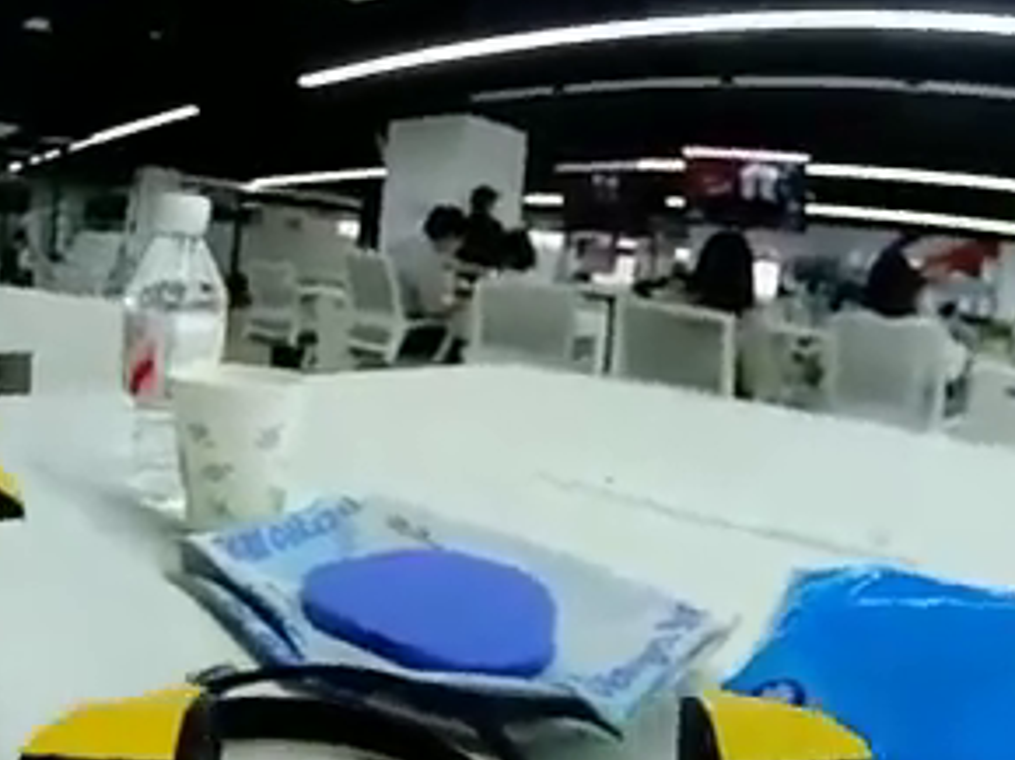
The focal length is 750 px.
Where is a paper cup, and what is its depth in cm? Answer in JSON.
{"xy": [232, 411], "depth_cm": 35.1}
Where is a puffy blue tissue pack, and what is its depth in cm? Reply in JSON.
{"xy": [978, 691], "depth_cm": 13.5}
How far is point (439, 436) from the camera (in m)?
0.676
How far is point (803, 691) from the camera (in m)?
0.158
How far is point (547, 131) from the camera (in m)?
5.014
